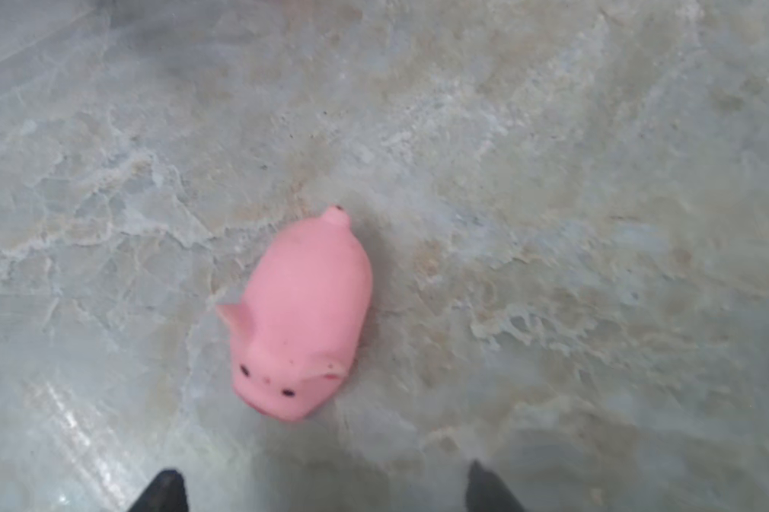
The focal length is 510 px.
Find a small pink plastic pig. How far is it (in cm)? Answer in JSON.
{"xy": [295, 323], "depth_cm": 11.8}
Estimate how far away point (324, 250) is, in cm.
12.4
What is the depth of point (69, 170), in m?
0.164
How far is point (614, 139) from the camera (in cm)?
15.4
